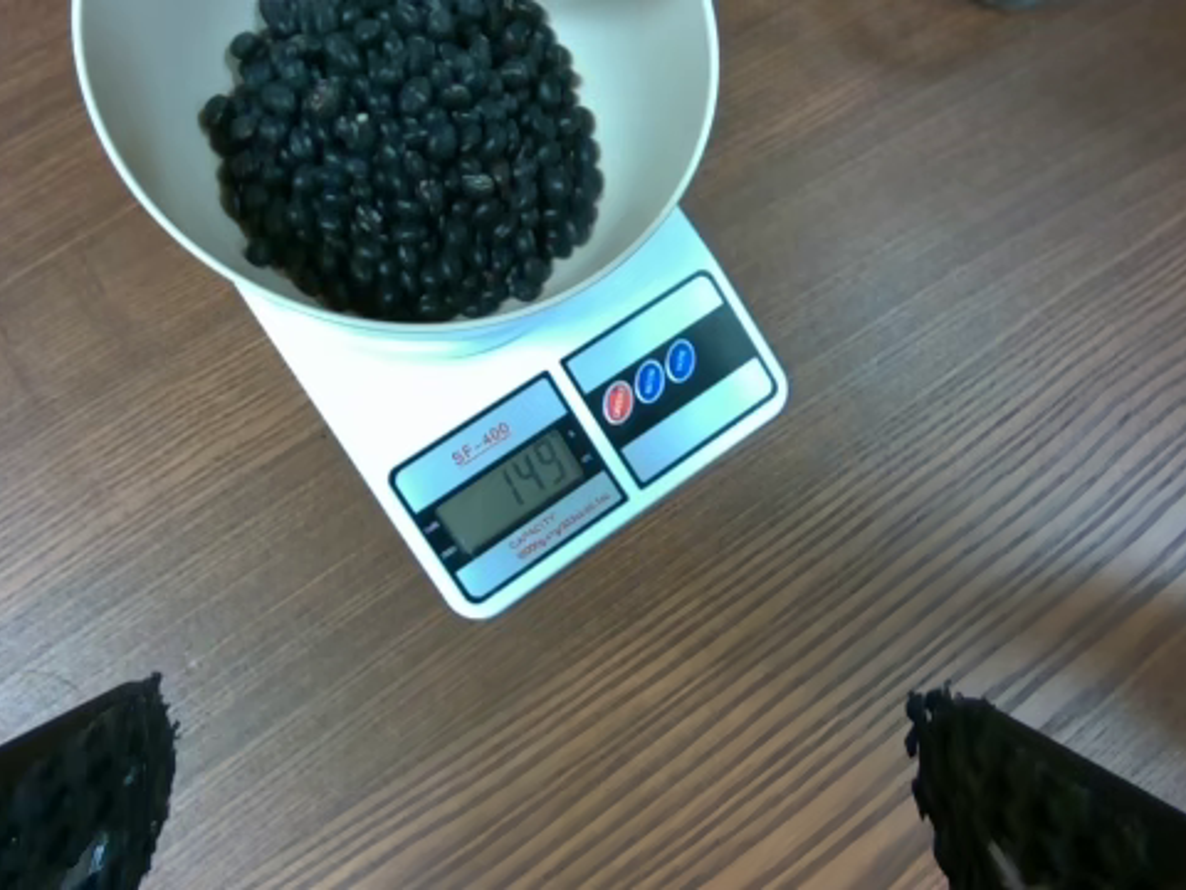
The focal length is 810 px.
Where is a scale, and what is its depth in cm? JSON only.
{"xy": [520, 443], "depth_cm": 28.3}
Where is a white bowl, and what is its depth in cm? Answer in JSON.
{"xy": [147, 40], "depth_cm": 22.3}
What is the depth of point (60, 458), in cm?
27.7
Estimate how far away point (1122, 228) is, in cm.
36.1
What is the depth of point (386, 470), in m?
0.273
